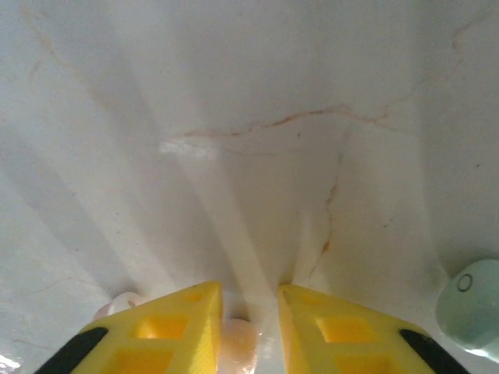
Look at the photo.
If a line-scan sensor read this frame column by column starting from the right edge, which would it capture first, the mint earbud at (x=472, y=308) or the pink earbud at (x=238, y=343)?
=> the mint earbud
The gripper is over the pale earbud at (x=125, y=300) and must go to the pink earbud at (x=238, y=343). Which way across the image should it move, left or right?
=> right
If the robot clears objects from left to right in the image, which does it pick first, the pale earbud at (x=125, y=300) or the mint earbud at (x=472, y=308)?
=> the pale earbud
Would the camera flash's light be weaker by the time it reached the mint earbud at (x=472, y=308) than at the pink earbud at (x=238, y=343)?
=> no
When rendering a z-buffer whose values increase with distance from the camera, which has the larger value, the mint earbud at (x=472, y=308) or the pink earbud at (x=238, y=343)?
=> the pink earbud
